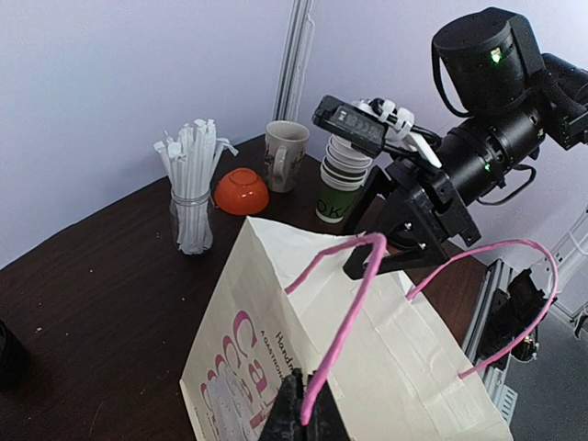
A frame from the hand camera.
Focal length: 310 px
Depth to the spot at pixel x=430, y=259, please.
21.4 centimetres from the camera.
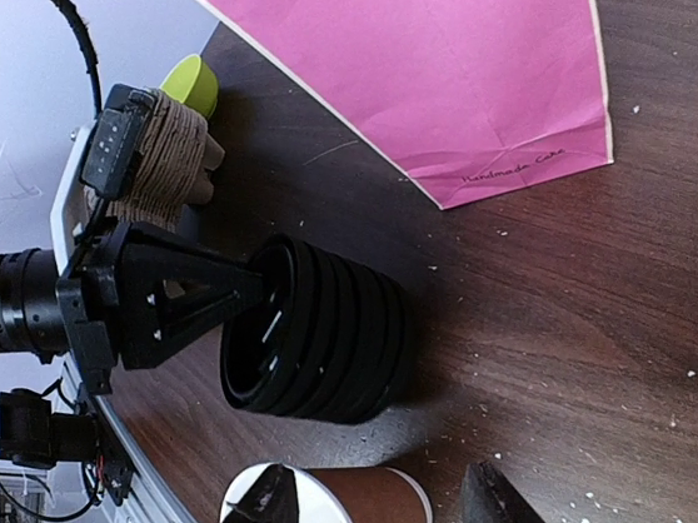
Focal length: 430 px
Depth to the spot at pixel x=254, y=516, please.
7.0 centimetres from the camera.
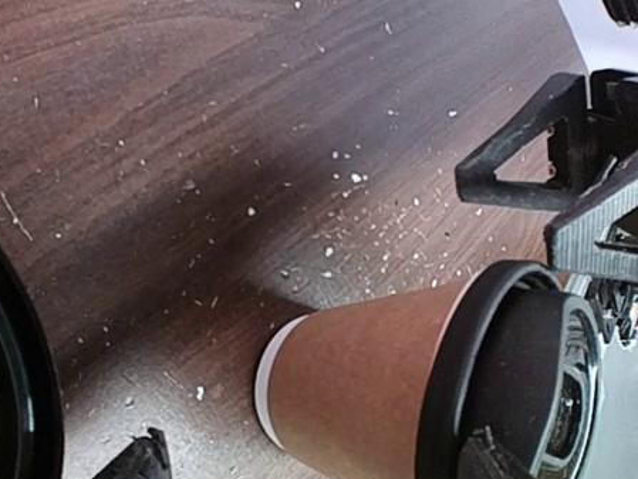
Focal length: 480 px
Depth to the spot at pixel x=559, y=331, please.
10.5 centimetres from the camera.
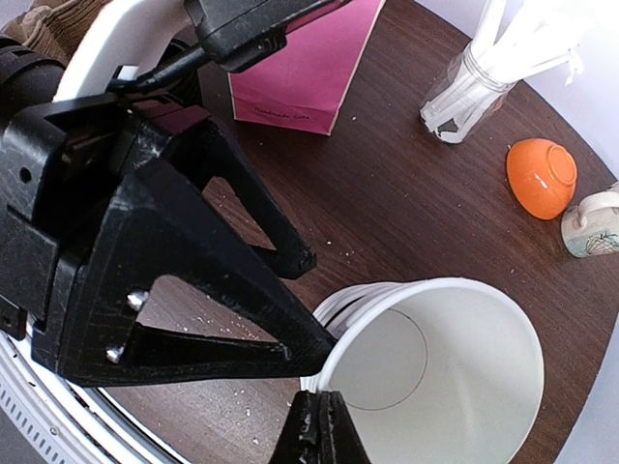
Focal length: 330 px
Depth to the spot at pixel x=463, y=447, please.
10.7 centimetres from the camera.
